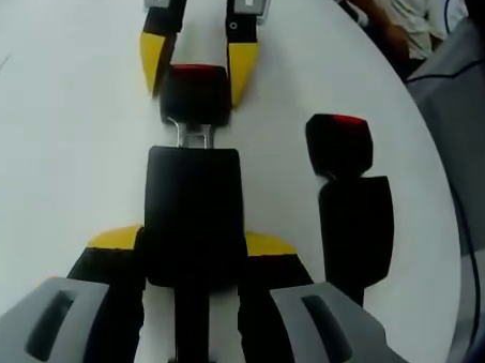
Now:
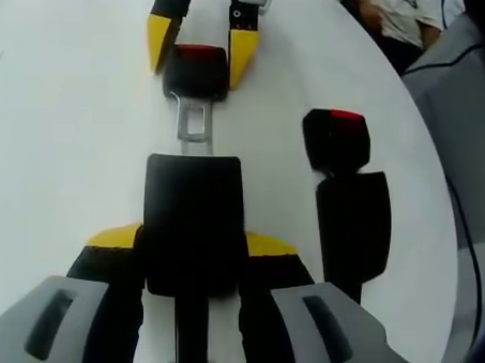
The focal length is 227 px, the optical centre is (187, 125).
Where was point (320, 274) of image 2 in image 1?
[321, 277]
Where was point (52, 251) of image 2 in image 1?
[54, 252]
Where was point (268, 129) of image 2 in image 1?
[270, 134]
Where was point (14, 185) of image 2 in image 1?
[17, 186]
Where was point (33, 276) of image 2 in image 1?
[34, 277]
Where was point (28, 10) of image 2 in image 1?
[33, 14]
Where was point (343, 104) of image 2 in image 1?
[345, 110]
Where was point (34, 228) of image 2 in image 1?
[37, 229]
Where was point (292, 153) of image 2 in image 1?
[295, 158]
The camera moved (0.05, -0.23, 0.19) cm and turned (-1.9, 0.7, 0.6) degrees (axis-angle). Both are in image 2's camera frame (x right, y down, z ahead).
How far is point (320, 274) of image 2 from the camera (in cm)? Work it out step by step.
In image 1: (321, 277)
Lens distortion: too large to triangulate
Estimated depth ≈ 10.8 cm
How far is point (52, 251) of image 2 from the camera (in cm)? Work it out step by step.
In image 1: (54, 252)
Lens distortion: too large to triangulate
Estimated depth ≈ 11.2 cm
